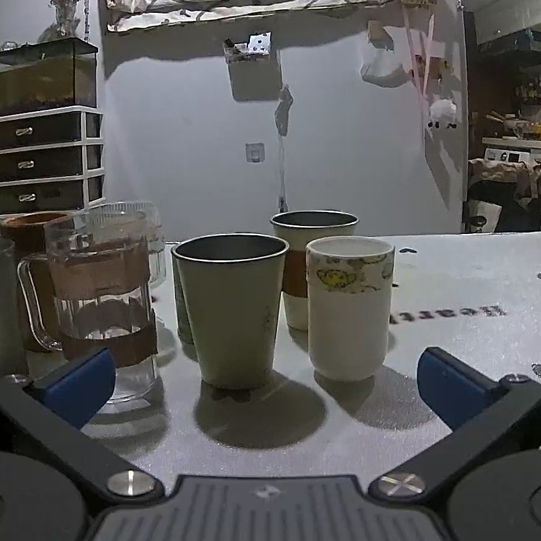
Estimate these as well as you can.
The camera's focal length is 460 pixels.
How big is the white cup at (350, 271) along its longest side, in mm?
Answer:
Around 108mm long.
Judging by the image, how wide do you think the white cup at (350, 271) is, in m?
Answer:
Somewhere near 0.058m.
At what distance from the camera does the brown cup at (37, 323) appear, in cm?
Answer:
It's about 32.9cm away.
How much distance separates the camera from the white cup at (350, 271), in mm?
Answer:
Close to 296mm.
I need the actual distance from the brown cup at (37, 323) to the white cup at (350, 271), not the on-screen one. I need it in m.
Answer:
The distance is about 0.244m.
